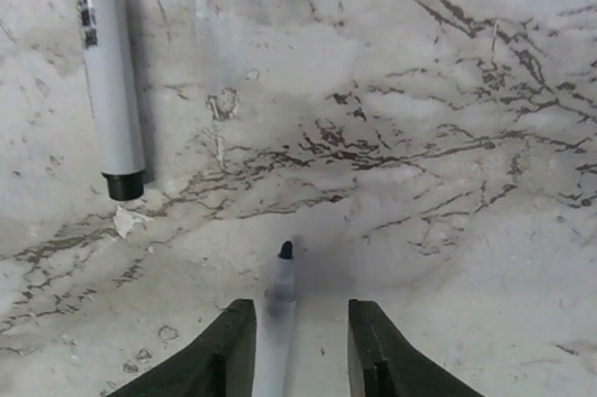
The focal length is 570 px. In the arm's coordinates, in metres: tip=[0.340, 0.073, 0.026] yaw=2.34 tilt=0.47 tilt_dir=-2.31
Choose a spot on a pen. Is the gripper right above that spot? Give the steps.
Pen: pixel (99, 43)
Going straight down, the gripper lands at: (306, 285)
Offset right in the picture ~ -0.044 m
Offset up in the picture ~ 0.067 m
Picture right, in the arm's axes = (cos(yaw), sin(yaw)) = (cos(2.34), sin(2.34)) = (-0.696, 0.718)
Picture up, in the arm's axes = (-sin(yaw), cos(yaw)) = (-0.718, -0.696)
Move = offset right * picture right + offset up * picture up = -0.044 * (-0.696, 0.718) + 0.067 * (-0.718, -0.696) = (-0.017, -0.078) m
Target = tip + move = (0.340, 0.073) + (-0.017, -0.078) = (0.323, -0.005) m
Length of the move = sqrt((-0.017)**2 + (-0.078)**2) = 0.080 m
Lined up (within 0.02 m)? 0.080 >= 0.02, so no
